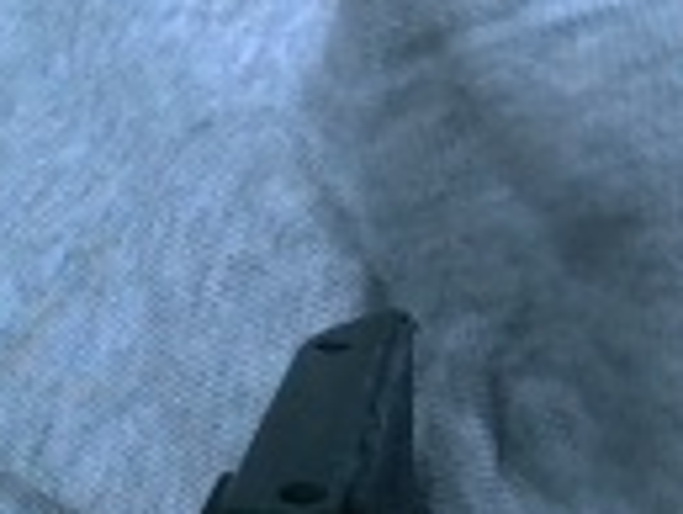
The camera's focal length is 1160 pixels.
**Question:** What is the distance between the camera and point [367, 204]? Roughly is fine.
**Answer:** 10cm.

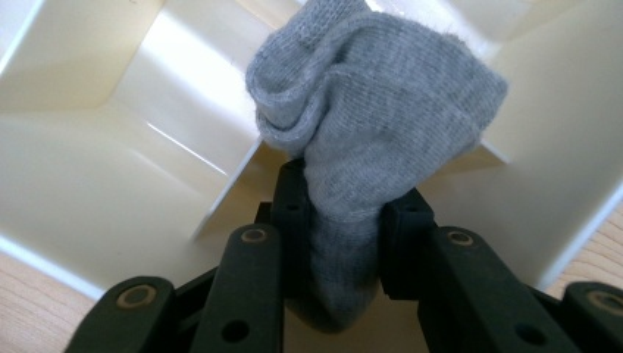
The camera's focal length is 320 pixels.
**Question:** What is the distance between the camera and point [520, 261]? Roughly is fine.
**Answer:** 6cm.

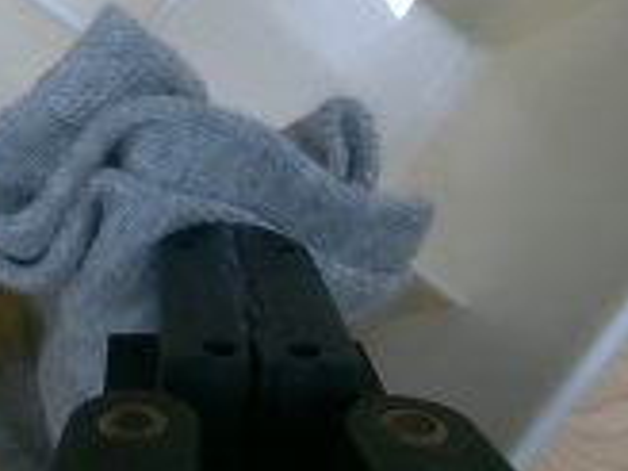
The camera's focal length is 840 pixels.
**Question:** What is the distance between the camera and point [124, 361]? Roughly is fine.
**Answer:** 8cm.

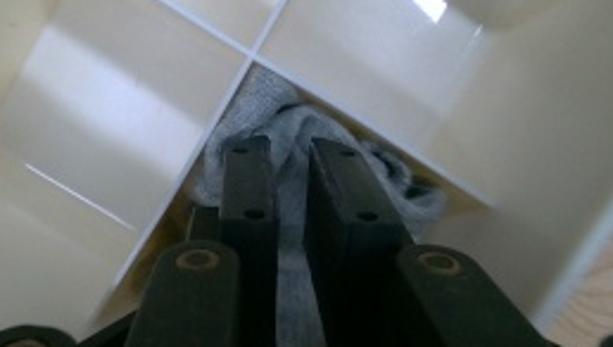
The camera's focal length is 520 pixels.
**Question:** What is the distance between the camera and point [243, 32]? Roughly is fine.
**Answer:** 14cm.

